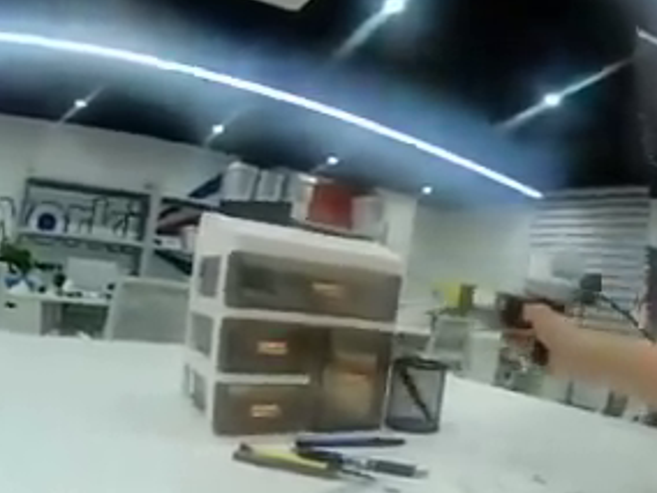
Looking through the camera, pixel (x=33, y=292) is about 2.49 m away.
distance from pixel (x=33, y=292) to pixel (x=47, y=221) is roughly 2.58 m
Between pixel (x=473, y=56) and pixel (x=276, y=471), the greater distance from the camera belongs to pixel (x=473, y=56).
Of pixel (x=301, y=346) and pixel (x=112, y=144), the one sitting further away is pixel (x=112, y=144).
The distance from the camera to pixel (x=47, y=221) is 4.65 m.
